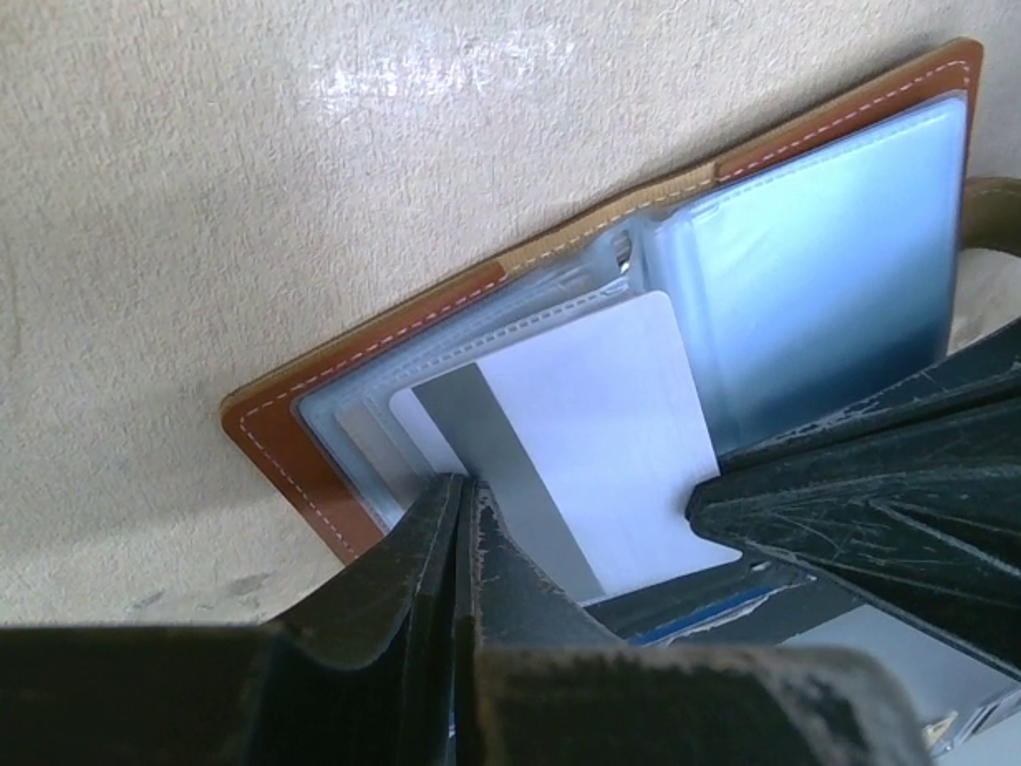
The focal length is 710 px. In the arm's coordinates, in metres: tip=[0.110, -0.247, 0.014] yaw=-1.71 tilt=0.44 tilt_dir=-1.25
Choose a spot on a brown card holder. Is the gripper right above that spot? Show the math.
Brown card holder: at (1006, 203)
Spot straight below the gripper: (441, 454)
Offset right in the image: about 0.137 m
Offset up in the image: about 0.042 m
Image right, in the arm's axes = (cos(yaw), sin(yaw)) = (cos(-1.71), sin(-1.71)) = (-0.139, -0.990)
Image up, in the arm's axes = (-sin(yaw), cos(yaw)) = (0.990, -0.139)
Move = offset right * image right + offset up * image up = 0.137 * (-0.139, -0.990) + 0.042 * (0.990, -0.139) = (0.023, -0.141) m
Goal = tip + move = (0.110, -0.247) + (0.023, -0.141) = (0.133, -0.388) m
Distance to move = sqrt(0.023^2 + (-0.141)^2) = 0.143 m
Lined up (within 0.02 m)? 0.143 >= 0.02, so no
